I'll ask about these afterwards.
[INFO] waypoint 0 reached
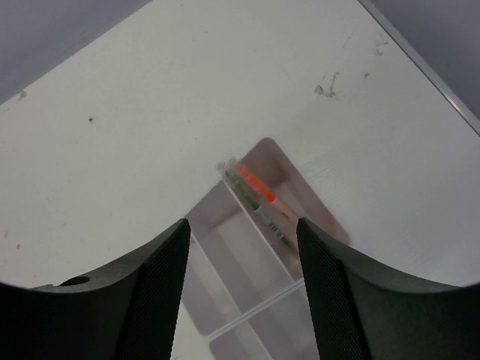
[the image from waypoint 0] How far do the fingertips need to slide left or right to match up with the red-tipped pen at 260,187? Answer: right by 1.3 cm
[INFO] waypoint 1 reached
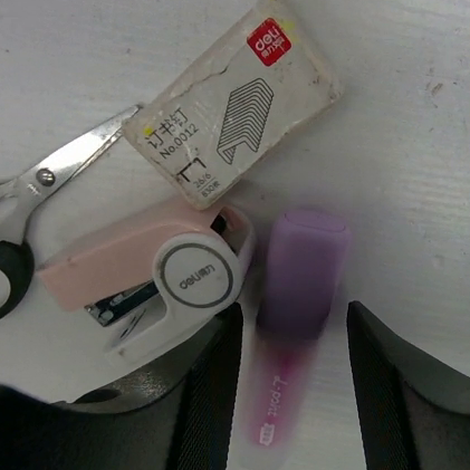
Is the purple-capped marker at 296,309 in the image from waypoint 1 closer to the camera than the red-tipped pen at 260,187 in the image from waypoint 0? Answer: yes
